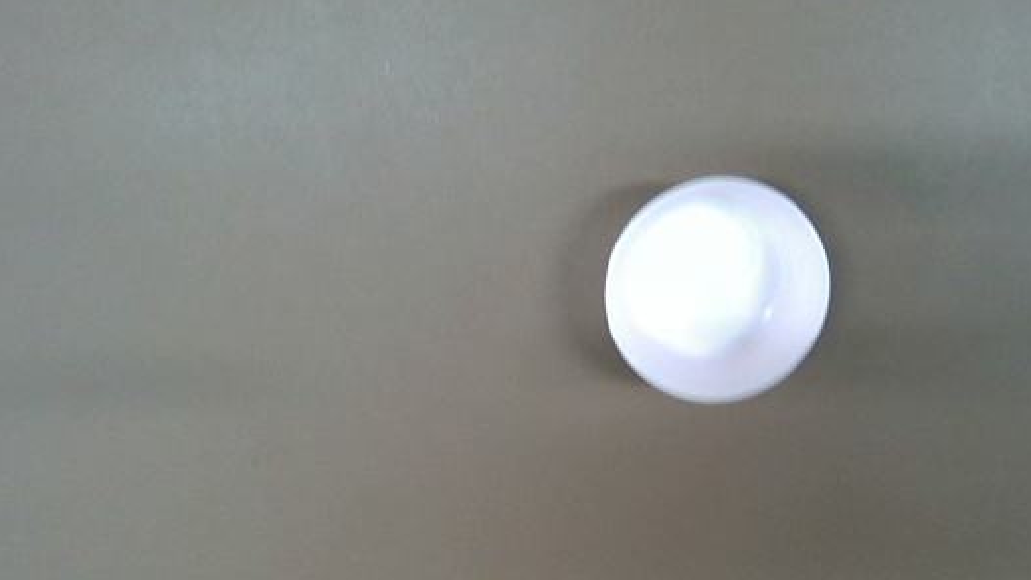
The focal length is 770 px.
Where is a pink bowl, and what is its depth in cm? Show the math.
Location: (717, 290)
Endpoints: (604, 290), (832, 290)
Apparent size = 832 - 604 = 228 px
True size ≈ 12.1 cm
Distance = focal length * true size / apparent size = 770 * 12.1 / 228 = 40.9 cm
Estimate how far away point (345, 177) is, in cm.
42.9
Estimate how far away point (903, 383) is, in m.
0.46
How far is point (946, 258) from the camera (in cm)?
43.9
